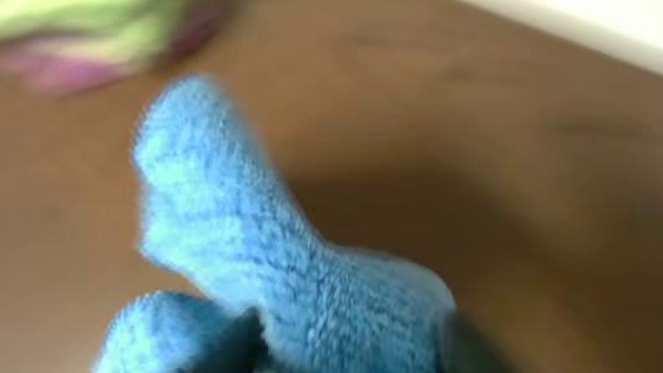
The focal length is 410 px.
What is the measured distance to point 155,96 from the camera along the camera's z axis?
0.356 metres

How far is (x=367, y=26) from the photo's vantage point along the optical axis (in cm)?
37.3

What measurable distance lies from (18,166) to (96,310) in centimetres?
14.3

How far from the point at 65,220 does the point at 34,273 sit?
0.139ft

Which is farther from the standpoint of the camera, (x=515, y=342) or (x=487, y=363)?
(x=515, y=342)

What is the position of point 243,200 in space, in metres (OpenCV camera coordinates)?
(-0.023, 0.004, 0.110)

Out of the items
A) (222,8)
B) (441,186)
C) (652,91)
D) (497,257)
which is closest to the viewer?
(497,257)

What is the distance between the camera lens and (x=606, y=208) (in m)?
0.291

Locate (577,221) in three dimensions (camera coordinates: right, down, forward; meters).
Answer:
(0.183, 0.026, 0.289)

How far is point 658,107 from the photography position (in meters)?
0.322

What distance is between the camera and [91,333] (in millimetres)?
282

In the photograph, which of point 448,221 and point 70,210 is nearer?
point 448,221

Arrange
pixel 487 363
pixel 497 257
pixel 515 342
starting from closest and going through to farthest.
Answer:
pixel 487 363 → pixel 515 342 → pixel 497 257

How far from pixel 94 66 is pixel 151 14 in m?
0.076

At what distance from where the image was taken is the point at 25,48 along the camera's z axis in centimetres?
32.5

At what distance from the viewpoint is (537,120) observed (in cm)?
32.4

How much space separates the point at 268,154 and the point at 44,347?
0.664ft

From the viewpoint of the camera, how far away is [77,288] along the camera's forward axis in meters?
0.295

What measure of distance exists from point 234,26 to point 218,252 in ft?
1.067

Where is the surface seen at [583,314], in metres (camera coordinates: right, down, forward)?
(0.172, 0.088, 0.263)

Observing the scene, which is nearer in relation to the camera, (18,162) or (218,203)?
(218,203)

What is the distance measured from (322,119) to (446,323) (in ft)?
0.879

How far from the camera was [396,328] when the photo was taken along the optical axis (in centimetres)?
8.7
